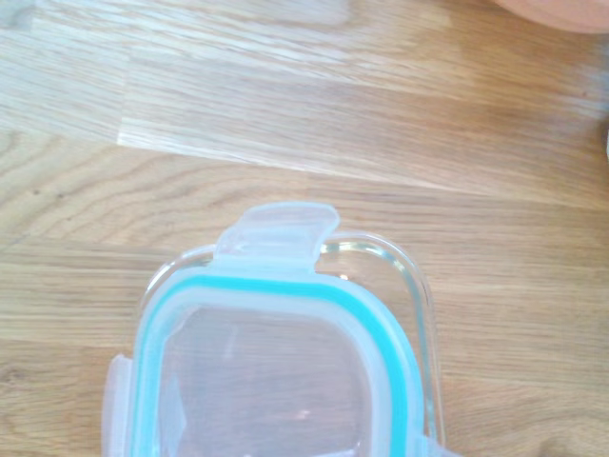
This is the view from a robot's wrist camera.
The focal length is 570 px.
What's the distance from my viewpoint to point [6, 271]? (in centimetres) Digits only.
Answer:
28.1
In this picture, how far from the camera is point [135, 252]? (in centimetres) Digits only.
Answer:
29.0
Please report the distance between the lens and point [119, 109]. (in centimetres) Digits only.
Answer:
29.4
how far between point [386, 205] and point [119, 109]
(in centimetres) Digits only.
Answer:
14.8
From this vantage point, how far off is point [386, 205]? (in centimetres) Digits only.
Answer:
31.1
